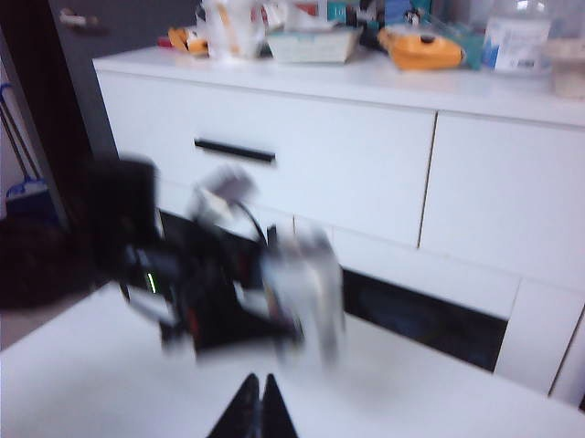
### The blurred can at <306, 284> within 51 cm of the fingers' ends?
Yep.

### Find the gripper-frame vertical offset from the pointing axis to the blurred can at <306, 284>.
13.6 cm down.

